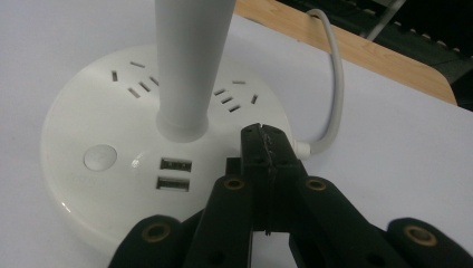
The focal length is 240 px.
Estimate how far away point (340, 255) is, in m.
0.048
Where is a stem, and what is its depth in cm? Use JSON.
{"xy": [190, 61], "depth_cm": 7.7}
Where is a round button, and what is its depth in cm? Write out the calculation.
Location: (100, 156)
Opposite edges: (84, 158), (116, 158)
Size in the image = 116 - 84 = 32 px
Actual size ~ 1.2 cm
Depth = focal length * actual size / size in the image = 240 * 1.2 / 32 = 9.0 cm
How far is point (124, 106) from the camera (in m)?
0.113
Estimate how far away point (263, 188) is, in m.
0.076
